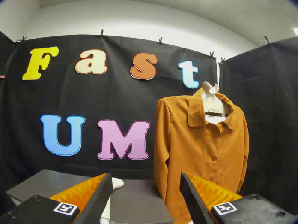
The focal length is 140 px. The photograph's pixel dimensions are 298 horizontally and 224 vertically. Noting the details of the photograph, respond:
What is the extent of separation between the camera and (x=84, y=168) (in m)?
0.818

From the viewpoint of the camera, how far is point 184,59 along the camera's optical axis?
1.200m

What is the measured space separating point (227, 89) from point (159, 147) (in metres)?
1.145

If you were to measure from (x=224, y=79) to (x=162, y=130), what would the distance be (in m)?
1.188

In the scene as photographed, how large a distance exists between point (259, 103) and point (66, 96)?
1.380 m

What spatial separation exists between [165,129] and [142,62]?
79.9 centimetres

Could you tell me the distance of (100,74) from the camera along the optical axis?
928 millimetres

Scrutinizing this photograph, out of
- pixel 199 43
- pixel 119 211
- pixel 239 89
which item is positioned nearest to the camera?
pixel 119 211

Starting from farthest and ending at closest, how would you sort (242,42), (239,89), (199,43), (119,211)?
(242,42) > (199,43) > (239,89) > (119,211)

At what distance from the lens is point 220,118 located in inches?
19.60

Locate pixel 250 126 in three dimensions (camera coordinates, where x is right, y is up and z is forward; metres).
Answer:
(0.770, -0.114, 0.866)

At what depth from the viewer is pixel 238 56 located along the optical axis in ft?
3.489

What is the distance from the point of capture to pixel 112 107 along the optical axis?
36.94 inches

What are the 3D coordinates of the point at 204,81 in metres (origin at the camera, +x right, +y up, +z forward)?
(0.527, 0.342, 1.248)

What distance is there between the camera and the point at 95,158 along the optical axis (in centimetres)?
85.6

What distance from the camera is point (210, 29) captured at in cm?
139.3

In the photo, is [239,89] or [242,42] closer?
[239,89]

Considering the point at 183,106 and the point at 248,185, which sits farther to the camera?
the point at 248,185

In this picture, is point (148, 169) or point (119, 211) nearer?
point (119, 211)

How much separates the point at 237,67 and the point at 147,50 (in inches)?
33.63

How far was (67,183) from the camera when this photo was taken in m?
0.422

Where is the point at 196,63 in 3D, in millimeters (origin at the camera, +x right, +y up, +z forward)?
(469, 544, 1244)

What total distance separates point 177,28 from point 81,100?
1.245 m
